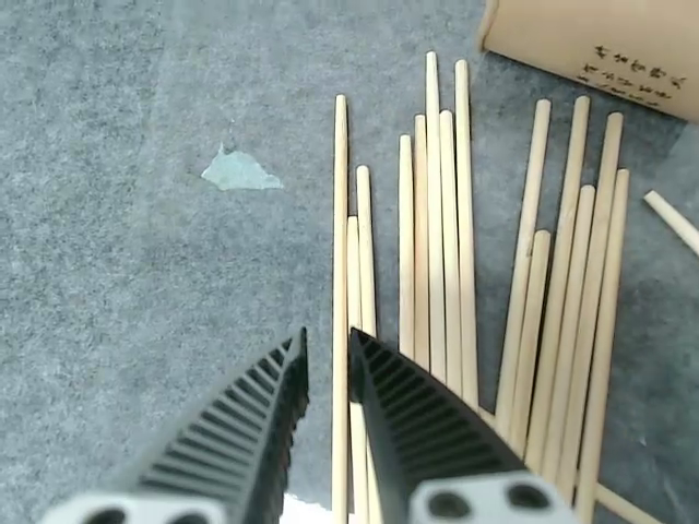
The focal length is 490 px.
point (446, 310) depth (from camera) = 19.3 cm
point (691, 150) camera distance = 19.3 cm
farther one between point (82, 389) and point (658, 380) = point (82, 389)
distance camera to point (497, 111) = 21.0 cm
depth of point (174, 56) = 24.6 cm
